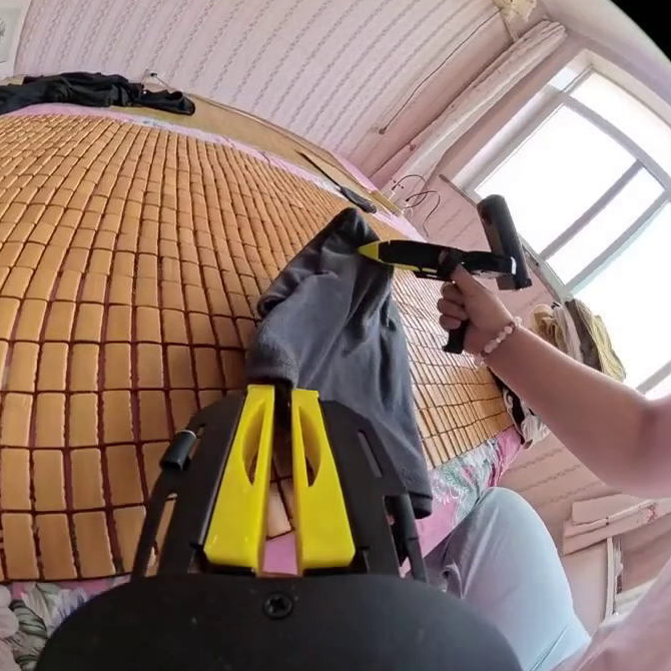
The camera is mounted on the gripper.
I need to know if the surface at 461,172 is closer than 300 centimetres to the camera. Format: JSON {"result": true}
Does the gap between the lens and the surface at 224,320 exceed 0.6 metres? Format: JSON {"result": false}
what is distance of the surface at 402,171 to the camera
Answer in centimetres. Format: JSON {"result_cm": 199.1}
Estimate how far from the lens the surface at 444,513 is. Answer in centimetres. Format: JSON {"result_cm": 32.1}
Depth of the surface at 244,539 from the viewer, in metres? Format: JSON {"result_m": 0.054}
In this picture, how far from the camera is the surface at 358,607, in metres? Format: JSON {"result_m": 0.038}
